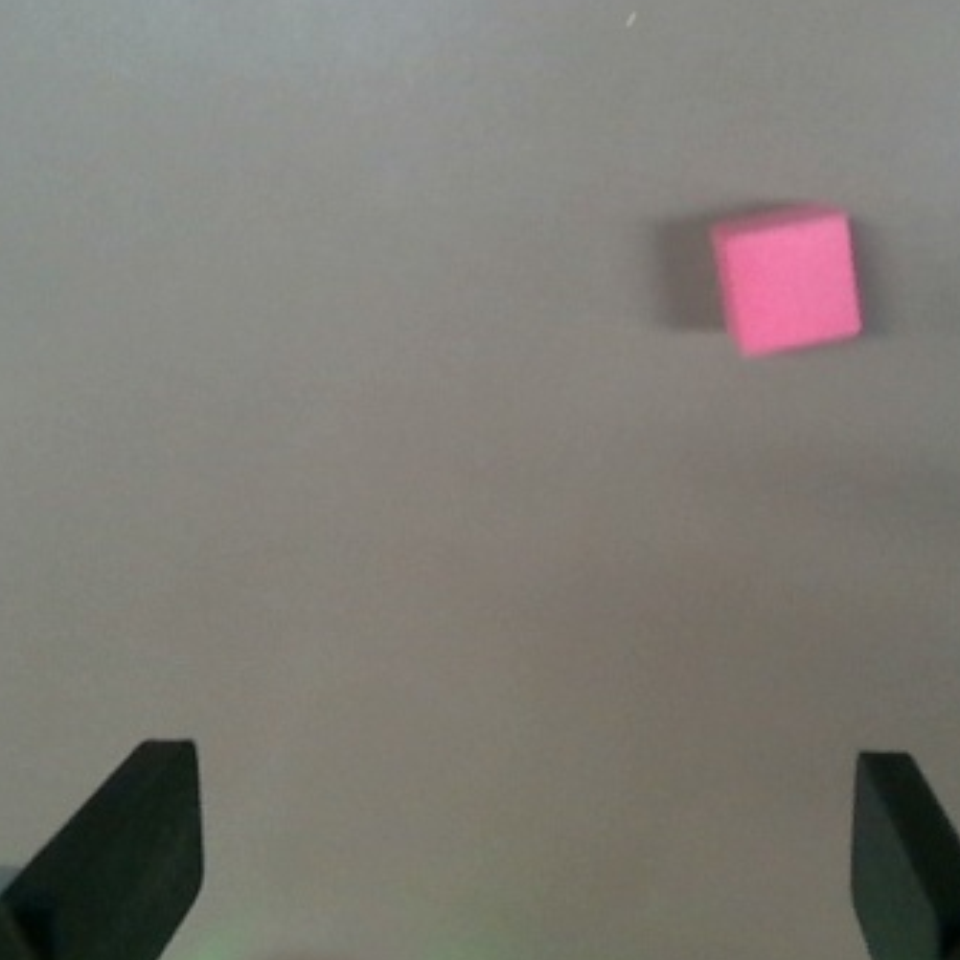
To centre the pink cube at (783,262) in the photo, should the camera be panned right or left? Right.
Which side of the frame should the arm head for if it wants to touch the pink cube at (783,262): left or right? Right.
